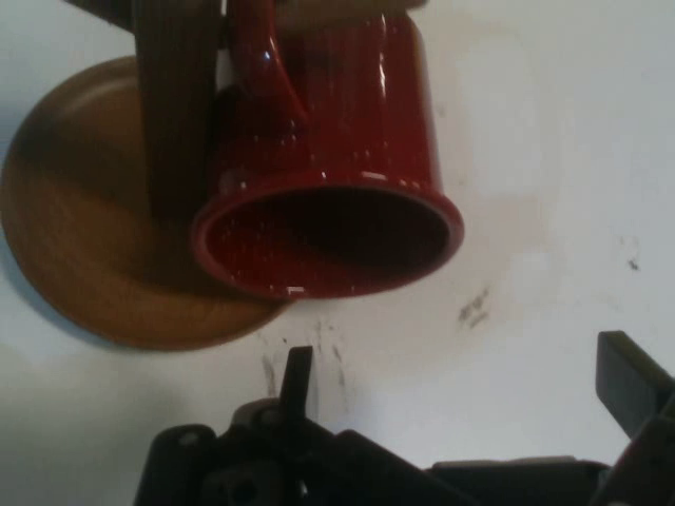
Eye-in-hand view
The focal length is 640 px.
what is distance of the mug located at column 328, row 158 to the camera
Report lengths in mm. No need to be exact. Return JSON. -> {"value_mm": 194}
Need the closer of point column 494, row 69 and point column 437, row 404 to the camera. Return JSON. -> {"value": "point column 437, row 404"}
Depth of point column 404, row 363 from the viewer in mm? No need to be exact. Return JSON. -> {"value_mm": 304}
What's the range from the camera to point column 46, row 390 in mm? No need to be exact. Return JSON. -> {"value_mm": 265}
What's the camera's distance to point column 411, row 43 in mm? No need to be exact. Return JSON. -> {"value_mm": 236}
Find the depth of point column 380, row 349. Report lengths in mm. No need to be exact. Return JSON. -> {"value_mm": 304}
